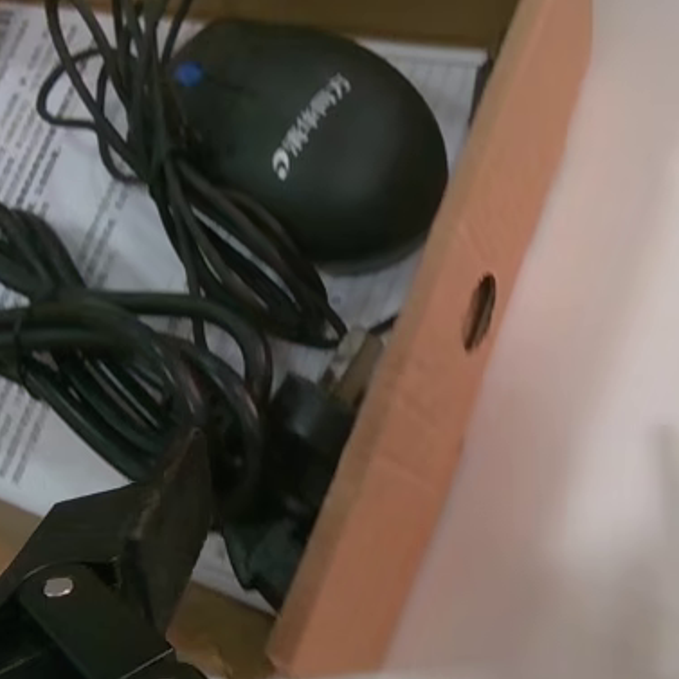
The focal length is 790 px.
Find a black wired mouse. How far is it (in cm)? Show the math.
Location: (310, 121)
Edges: (255, 199), (377, 54)
Span in the image = √((377 - 255)² + (199 - 54)²) = 189 px
True span ≈ 5.0 cm
Depth = focal length × true span / span in the image = 790 × 5.0 / 189 = 20.9 cm
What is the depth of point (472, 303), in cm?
18.3
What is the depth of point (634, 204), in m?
0.21
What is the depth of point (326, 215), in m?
0.20
